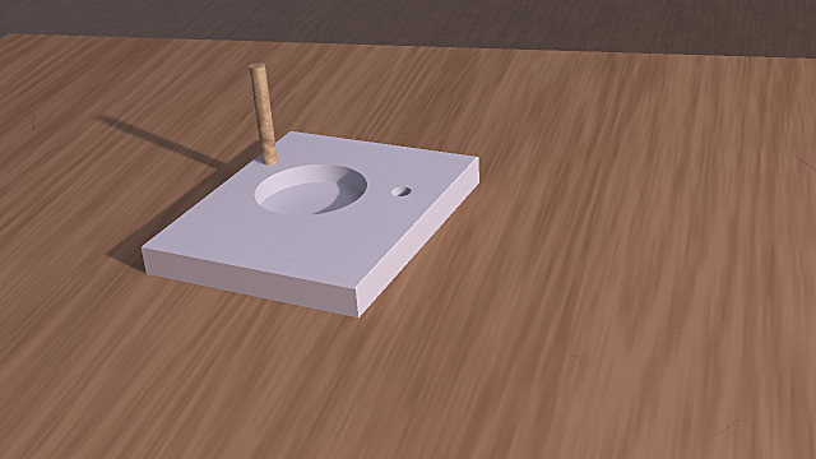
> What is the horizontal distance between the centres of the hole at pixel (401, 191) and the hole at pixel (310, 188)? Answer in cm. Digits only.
3.9
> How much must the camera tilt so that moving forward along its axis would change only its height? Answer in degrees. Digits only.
61
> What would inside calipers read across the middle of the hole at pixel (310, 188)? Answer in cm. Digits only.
4.8
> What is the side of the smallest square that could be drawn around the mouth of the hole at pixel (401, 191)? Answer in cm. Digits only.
0.9
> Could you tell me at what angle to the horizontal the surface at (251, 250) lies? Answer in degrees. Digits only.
0
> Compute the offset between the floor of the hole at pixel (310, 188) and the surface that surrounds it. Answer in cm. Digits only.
0.9
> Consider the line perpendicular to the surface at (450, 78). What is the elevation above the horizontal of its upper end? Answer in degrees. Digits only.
90
